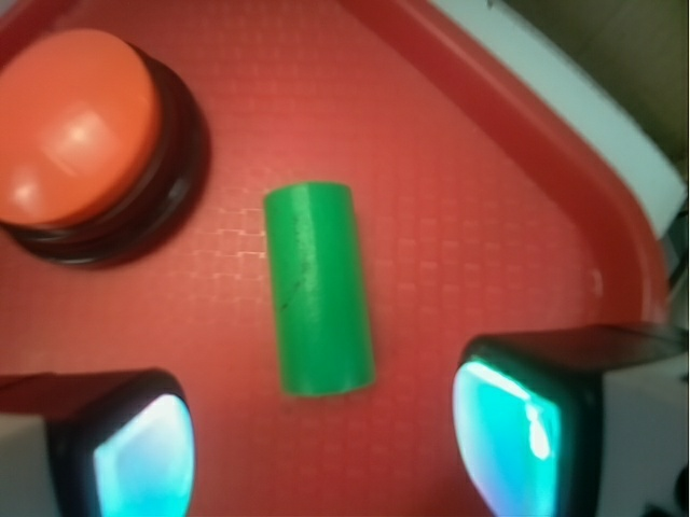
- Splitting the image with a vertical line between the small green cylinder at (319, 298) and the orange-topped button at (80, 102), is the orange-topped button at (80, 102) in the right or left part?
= left
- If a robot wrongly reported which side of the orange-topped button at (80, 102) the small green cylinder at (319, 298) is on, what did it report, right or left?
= left
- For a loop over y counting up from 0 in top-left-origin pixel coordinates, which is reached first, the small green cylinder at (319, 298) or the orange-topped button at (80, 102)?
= the orange-topped button
